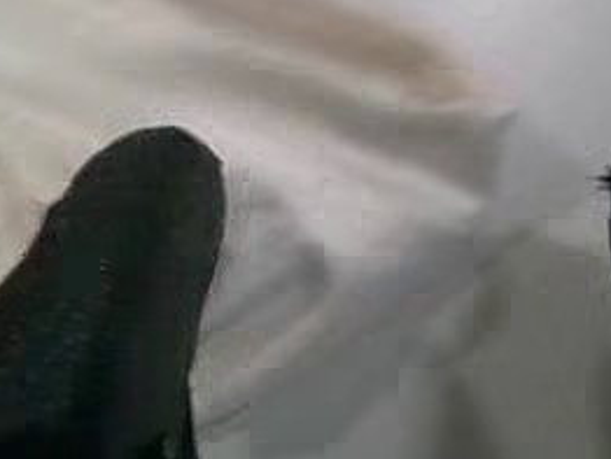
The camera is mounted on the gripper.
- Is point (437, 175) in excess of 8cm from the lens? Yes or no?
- Yes
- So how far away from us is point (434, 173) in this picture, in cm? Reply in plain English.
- Seen from the camera, point (434, 173) lies at a depth of 12.1cm.
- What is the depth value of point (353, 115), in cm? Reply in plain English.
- Relative to the camera, point (353, 115) sits at a depth of 12.3cm.
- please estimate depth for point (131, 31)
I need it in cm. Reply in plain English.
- Seen from the camera, point (131, 31) lies at a depth of 13.0cm.
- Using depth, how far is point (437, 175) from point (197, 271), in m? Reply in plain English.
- Point (437, 175) and point (197, 271) are 0.039m apart.
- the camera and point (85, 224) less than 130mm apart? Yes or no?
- Yes
